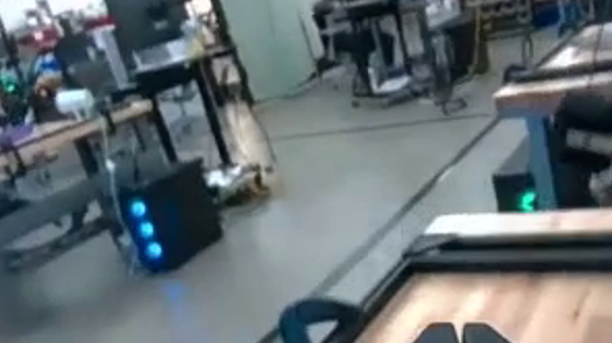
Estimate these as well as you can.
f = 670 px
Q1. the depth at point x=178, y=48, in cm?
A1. 454.5 centimeters.

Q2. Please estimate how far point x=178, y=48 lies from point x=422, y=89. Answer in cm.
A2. 231.2 centimeters.

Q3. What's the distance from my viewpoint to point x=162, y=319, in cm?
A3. 321.0 centimeters.

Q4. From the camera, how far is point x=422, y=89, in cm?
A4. 595.4 centimeters.

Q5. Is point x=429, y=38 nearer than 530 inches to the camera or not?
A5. Yes.

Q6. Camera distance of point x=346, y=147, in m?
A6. 5.297 meters.

